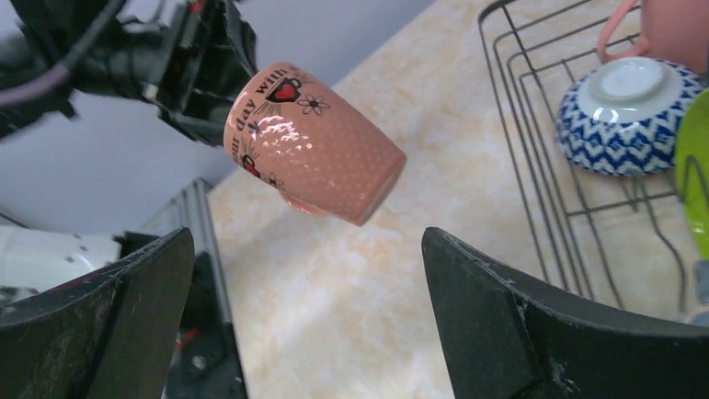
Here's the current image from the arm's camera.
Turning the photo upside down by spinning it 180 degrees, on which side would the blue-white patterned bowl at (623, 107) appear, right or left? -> left
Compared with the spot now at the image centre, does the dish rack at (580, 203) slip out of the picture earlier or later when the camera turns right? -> later
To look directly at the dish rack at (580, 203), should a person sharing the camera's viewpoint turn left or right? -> right
